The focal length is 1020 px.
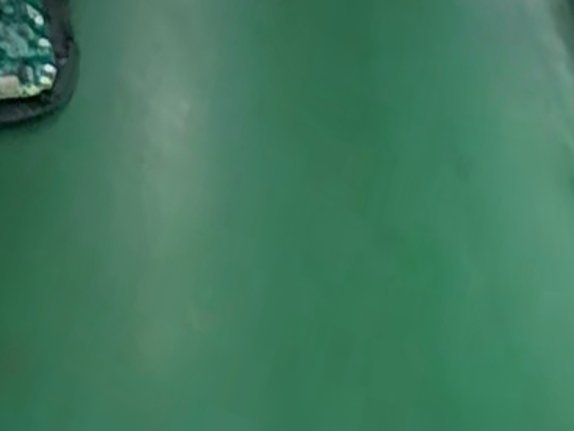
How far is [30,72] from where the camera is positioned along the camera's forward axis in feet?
1.448

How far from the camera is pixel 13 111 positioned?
1.372 feet

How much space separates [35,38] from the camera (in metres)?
0.467

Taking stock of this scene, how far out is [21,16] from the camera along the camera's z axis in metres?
0.477

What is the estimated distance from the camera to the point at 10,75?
43.8cm

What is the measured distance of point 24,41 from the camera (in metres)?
0.463

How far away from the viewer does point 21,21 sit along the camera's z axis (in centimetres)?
47.4
